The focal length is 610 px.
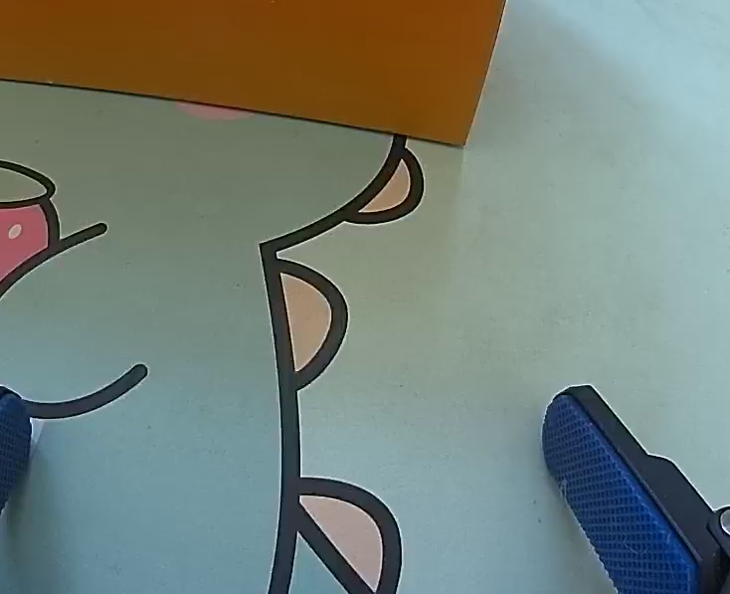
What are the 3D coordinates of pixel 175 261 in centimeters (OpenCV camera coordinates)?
(-4.4, -0.8, 13.8)

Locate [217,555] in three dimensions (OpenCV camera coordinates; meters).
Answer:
(-0.026, 0.049, 0.106)

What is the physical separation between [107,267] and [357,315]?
0.194 feet

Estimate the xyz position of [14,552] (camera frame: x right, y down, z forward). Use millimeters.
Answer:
(-66, 53, 99)

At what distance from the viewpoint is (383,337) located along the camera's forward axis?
13.4 cm

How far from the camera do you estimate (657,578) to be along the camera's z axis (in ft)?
0.244

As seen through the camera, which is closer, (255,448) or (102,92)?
(255,448)

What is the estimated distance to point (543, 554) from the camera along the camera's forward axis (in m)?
0.112

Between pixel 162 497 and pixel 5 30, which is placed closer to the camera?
pixel 162 497

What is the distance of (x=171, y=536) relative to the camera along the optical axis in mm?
106

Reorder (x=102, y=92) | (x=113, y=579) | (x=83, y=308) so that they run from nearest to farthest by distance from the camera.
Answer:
(x=113, y=579), (x=83, y=308), (x=102, y=92)

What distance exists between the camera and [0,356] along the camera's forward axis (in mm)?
120

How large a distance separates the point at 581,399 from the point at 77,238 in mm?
119

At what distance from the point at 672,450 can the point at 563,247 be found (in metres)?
0.058

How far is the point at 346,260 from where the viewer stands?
0.143 metres

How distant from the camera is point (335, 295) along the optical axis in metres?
0.138

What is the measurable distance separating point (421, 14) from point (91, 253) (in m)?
0.096

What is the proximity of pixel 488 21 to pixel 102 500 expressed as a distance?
0.432 ft

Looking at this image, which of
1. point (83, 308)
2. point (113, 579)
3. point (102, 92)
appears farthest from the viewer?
point (102, 92)

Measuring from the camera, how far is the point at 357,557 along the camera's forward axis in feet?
0.357

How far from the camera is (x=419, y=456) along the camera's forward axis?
12.1 centimetres

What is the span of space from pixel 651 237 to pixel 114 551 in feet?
0.496

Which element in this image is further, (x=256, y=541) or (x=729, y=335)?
(x=729, y=335)
